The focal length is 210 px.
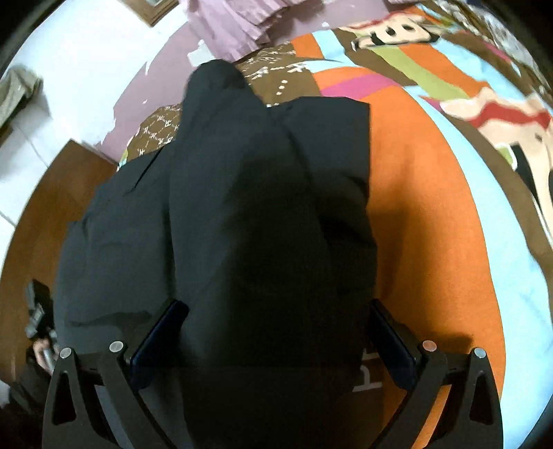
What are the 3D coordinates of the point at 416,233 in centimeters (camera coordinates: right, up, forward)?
(7.5, 0.4, 9.3)

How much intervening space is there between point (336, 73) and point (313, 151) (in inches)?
5.78

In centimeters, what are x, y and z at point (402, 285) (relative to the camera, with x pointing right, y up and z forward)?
(6.4, -2.2, 9.0)

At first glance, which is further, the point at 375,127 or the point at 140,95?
the point at 140,95

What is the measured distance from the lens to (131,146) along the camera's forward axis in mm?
661

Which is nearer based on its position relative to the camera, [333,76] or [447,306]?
[447,306]

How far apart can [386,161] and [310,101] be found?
0.068 meters

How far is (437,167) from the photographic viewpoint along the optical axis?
0.304 feet

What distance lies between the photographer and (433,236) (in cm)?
8.7

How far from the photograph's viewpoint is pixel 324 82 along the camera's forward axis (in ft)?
0.556

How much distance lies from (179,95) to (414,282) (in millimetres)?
1095

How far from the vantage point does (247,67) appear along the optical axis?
0.281m

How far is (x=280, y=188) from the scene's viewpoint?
96mm

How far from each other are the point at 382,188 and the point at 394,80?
294 mm

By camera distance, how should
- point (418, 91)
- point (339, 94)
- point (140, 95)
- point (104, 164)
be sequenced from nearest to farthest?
point (339, 94) → point (418, 91) → point (140, 95) → point (104, 164)

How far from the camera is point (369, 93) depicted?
136mm

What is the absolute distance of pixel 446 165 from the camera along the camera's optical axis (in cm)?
8.9

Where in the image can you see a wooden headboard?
[52, 207]
